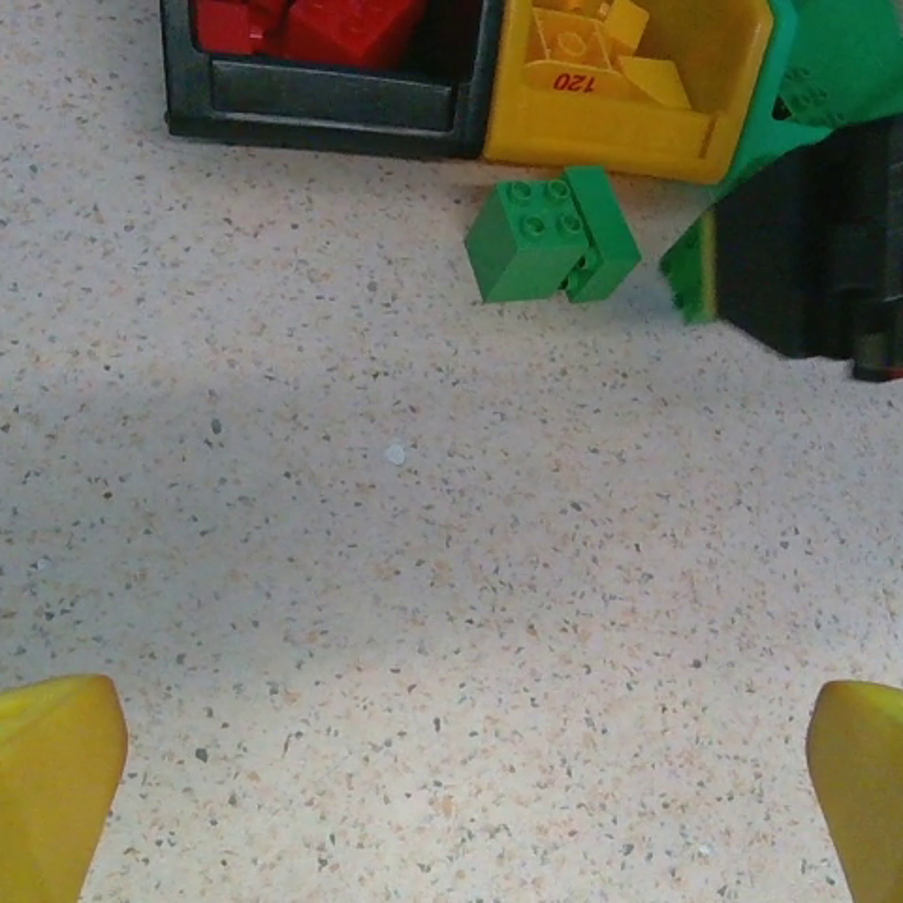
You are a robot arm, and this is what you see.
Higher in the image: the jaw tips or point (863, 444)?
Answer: Point (863, 444).
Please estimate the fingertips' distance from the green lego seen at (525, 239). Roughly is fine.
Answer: 22cm.
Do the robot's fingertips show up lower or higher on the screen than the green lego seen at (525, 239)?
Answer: Lower.
